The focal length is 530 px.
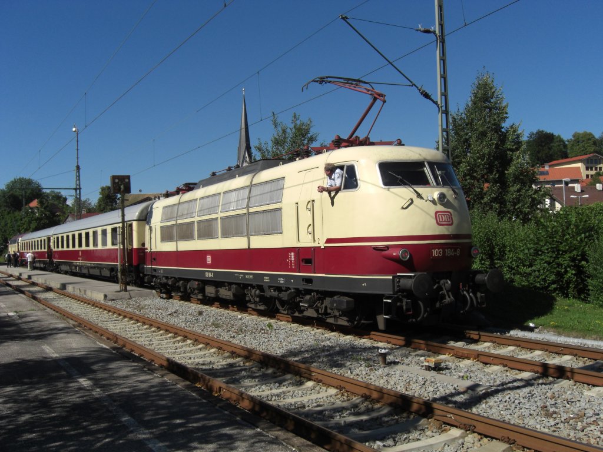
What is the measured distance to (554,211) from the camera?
14086 mm

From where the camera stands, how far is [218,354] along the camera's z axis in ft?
30.4

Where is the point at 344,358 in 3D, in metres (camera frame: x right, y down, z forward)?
(0.68, 2.10, 8.42)

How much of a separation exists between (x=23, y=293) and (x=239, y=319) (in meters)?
14.1

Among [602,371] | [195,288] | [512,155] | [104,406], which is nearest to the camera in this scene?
[104,406]

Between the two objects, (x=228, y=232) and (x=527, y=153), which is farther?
(x=527, y=153)

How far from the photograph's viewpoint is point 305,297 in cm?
1057

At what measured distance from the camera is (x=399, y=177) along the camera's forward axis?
929cm

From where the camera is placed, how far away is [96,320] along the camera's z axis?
14266mm

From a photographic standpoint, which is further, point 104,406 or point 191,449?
point 104,406

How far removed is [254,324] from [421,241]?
4930mm

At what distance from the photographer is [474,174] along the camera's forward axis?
23922 mm

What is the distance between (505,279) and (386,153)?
269 inches

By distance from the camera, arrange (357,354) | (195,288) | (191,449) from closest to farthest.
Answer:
(191,449) < (357,354) < (195,288)

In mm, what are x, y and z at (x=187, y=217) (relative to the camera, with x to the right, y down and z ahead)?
(-3430, -257, 16031)

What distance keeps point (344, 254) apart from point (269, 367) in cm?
244

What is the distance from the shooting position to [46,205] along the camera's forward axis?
245 feet

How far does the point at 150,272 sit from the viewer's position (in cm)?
1916

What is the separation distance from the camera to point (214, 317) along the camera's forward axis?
13641 millimetres

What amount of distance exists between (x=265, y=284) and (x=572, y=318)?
6.44 meters

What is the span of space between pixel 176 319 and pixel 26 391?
6837 mm

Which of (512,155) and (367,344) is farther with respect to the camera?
(512,155)

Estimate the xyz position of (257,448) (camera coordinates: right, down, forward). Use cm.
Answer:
(-40, 202, 483)
